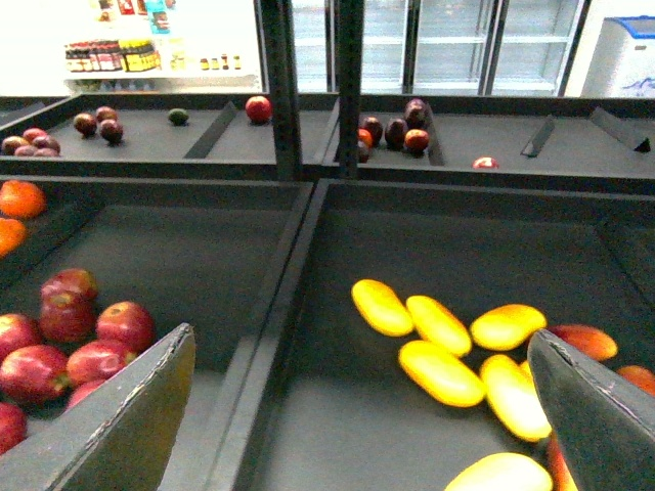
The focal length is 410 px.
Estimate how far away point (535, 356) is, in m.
0.098
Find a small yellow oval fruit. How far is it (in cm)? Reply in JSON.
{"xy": [437, 370], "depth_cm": 52.4}
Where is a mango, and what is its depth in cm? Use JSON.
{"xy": [379, 304], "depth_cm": 63.5}
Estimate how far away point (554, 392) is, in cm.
9.0
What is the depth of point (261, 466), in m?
0.465
